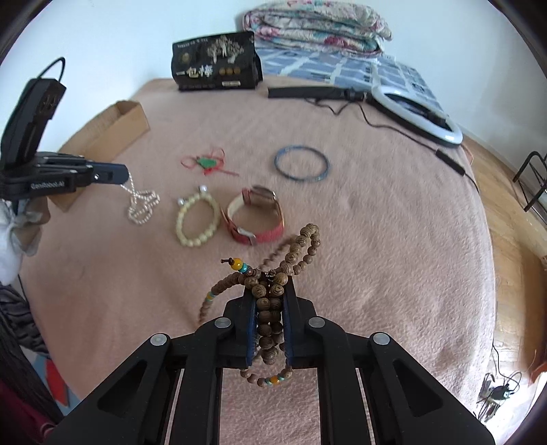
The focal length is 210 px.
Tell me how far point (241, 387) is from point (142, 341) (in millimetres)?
100

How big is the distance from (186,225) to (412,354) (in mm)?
261

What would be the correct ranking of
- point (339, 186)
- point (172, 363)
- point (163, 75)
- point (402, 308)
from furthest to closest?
point (163, 75) > point (339, 186) > point (402, 308) > point (172, 363)

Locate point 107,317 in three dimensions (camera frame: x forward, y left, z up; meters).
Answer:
(0.160, 0.172, -0.095)

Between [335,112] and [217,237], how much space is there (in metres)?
0.315

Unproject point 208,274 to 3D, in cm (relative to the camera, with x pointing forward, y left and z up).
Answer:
(18.6, 5.6, -4.3)

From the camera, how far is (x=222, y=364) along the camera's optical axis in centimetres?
6.6

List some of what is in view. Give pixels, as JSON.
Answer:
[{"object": "strand", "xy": [142, 205]}, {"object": "brown wooden bead string", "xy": [268, 307]}]

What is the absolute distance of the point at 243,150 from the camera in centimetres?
27.9

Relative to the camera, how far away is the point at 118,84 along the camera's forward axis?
17.02 inches

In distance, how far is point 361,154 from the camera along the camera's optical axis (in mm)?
267

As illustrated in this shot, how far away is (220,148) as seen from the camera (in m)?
0.284

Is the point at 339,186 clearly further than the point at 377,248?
Yes

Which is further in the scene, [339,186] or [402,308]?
[339,186]

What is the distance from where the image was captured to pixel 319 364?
0.066m

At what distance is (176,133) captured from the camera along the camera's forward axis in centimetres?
32.5

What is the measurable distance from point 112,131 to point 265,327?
15.65 inches

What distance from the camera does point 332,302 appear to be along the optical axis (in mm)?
167
